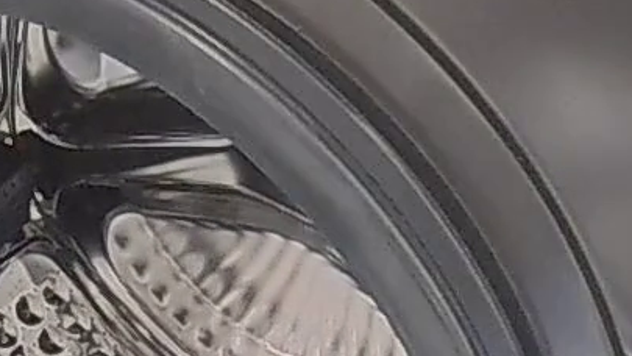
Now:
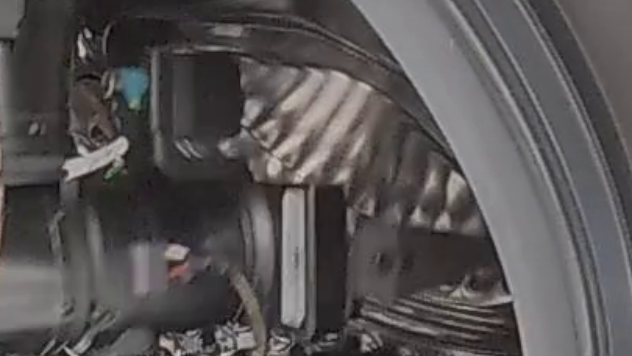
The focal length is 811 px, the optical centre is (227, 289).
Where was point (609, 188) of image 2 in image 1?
out of view
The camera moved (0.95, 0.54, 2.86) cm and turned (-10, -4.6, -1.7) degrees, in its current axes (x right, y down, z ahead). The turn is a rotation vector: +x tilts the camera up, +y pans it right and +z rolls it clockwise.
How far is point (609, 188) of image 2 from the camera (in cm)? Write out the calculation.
Match in image 1: out of view, so can't triangulate
Depth ≈ 11.9 cm
